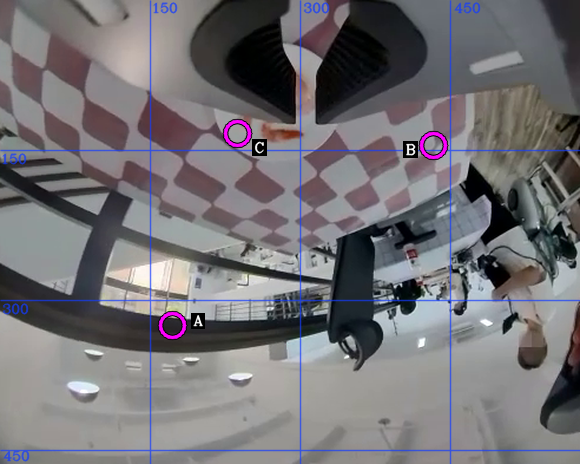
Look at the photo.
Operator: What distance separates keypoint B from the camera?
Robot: 23.6 cm.
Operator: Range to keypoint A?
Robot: 34.1 cm.
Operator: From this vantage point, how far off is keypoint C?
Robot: 20.2 cm.
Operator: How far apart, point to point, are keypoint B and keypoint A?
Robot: 63.1 cm.
